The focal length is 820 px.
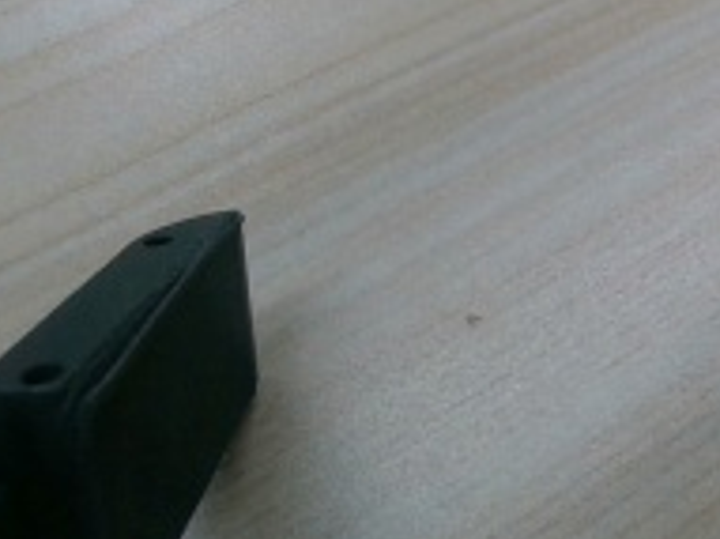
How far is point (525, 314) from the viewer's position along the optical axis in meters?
0.10

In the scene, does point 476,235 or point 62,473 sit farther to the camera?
point 476,235

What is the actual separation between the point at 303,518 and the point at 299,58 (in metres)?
0.07

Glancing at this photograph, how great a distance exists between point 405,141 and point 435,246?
18 millimetres

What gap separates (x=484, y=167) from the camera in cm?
11.5

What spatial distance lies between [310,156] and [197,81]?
2.3 centimetres

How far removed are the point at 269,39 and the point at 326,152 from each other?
2.4 centimetres

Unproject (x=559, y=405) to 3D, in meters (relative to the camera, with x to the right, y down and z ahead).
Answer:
(0.025, 0.017, 0.099)

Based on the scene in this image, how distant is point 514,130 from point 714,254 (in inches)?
1.32

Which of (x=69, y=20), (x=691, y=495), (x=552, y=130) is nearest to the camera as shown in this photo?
(x=691, y=495)

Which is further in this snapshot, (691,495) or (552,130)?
(552,130)

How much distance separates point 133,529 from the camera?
0.07 metres

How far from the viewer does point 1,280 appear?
0.383ft

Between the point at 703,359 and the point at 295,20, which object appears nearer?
the point at 703,359

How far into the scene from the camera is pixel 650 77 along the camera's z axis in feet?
0.39

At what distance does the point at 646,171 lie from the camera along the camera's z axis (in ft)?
0.36

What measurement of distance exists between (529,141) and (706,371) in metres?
0.04

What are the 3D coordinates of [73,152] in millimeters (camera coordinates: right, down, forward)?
(-40, -17, 125)

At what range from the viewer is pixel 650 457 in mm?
95

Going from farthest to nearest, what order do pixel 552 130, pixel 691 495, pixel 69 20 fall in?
pixel 69 20, pixel 552 130, pixel 691 495

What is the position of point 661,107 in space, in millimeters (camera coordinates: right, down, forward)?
(45, -24, 115)

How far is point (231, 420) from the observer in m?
0.10

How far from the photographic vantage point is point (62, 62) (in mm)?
132
